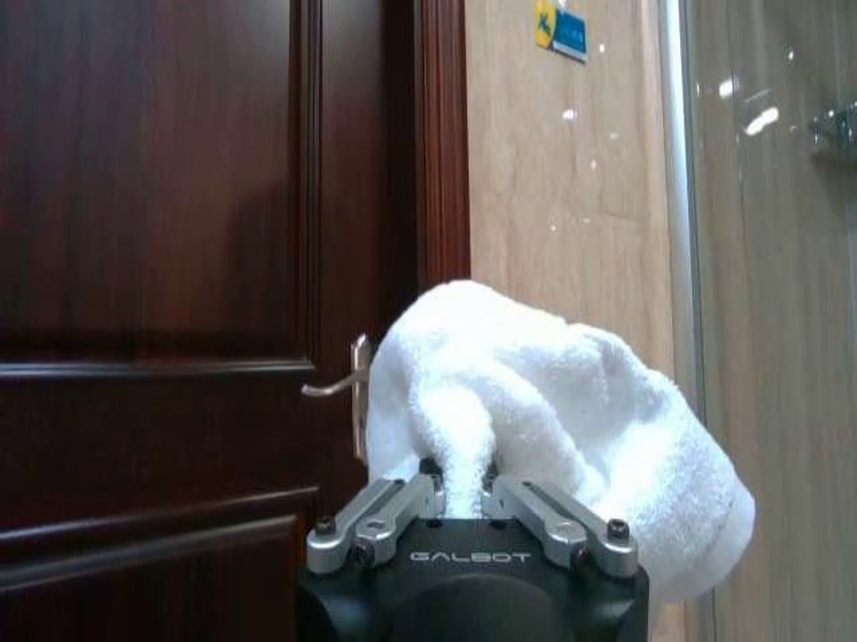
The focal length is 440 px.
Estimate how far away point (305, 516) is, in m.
0.622
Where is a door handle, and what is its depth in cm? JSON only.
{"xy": [362, 348], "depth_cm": 67.1}
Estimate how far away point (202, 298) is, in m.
0.584
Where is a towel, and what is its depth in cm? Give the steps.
Location: (484, 377)
Edges: (374, 360), (752, 517)
Apparent size = sqrt((752 - 374)^2 + (517 - 360)^2) = 409 px
True size ≈ 19.1 cm
Distance from the camera = focal length * true size / apparent size = 440 * 19.1 / 409 = 20.5 cm
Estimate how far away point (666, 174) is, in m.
0.863
